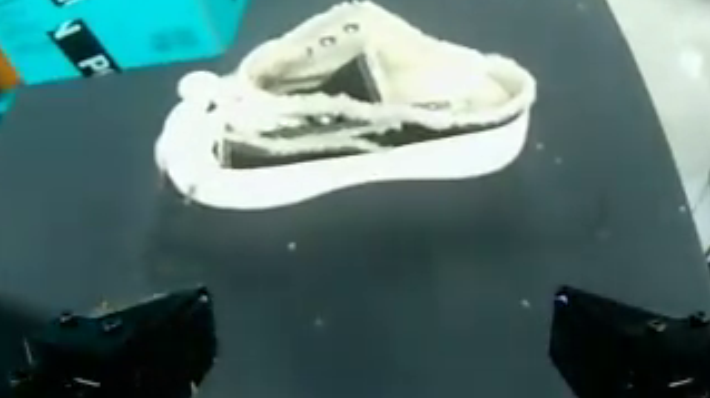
**gripper aperture needed for the shoe? I need it in m.**
approx. 0.117m

**If I'm looking through this camera, how far away is the shoe? I need it in m.**
approx. 0.269m

